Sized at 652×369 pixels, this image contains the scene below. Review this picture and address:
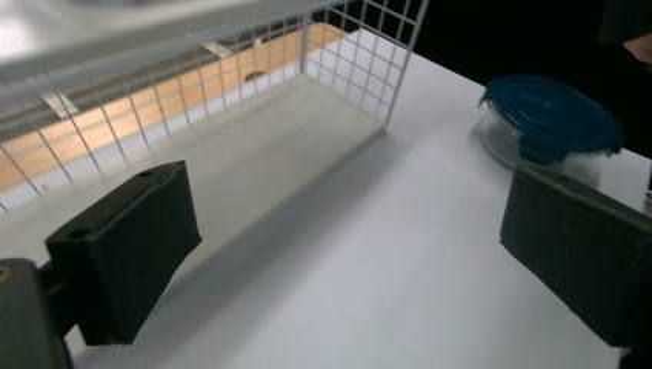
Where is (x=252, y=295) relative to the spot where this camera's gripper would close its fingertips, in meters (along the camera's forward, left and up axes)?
(0.164, 0.070, -0.090)

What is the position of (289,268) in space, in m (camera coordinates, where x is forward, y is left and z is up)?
(0.296, 0.032, -0.074)

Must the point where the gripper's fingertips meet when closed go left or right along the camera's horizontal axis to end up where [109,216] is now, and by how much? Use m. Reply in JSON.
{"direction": "left", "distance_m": 0.052}

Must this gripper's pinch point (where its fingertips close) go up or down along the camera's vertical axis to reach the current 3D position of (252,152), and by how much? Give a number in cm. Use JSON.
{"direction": "up", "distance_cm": 3.7}

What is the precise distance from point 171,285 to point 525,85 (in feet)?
1.53

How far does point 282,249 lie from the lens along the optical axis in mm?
307

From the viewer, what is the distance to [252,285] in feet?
0.92

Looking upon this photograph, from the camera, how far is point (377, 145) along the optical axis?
0.42 m

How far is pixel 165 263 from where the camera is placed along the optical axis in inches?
3.14

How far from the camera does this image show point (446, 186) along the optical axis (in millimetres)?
389

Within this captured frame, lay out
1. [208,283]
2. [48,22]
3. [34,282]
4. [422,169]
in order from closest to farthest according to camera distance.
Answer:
[34,282] < [48,22] < [208,283] < [422,169]

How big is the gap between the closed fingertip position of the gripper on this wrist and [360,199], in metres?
0.25

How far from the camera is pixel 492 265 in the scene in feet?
1.06

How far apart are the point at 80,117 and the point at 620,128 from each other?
64.3 cm

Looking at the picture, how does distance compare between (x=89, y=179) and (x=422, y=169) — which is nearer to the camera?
(x=89, y=179)

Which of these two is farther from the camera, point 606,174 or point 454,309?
point 606,174

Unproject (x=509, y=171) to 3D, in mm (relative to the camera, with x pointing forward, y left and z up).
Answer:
(421, -232, 17)

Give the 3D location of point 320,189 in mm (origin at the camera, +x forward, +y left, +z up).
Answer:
(360, 6, -6)

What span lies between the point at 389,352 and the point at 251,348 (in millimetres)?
106

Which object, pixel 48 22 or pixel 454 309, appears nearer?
pixel 48 22

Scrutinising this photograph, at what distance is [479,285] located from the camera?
1.012ft

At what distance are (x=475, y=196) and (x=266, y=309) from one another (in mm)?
265

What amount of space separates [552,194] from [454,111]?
1.481 feet

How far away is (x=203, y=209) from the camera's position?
30.7 cm

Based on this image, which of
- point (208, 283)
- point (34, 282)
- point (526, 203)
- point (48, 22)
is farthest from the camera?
point (208, 283)

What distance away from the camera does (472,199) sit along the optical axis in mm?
380

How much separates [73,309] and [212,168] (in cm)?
29.1
